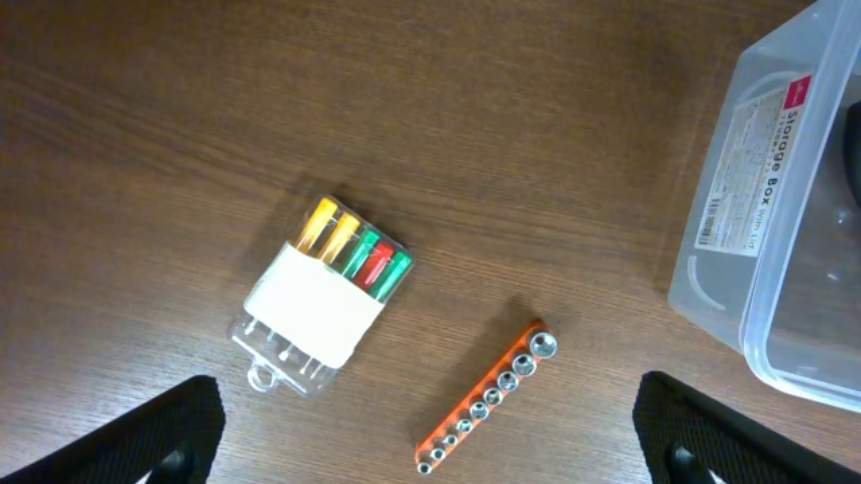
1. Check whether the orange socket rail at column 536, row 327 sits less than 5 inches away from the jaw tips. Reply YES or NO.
NO
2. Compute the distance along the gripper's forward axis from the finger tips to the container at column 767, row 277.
7.9 centimeters
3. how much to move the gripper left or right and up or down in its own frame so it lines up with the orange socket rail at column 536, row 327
6.4 centimeters right; 9.3 centimeters down
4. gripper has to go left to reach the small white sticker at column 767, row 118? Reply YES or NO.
NO
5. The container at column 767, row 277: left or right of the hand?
right
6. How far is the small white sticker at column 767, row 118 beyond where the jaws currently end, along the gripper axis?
13.4 centimeters
